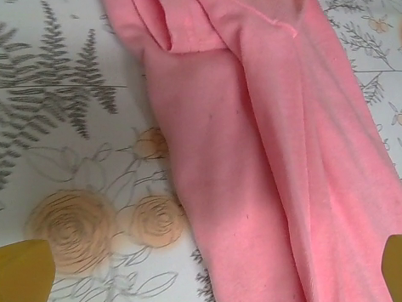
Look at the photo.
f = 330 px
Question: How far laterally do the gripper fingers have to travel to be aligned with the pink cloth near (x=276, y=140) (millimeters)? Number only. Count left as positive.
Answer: -33

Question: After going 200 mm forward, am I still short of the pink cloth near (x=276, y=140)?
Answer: No

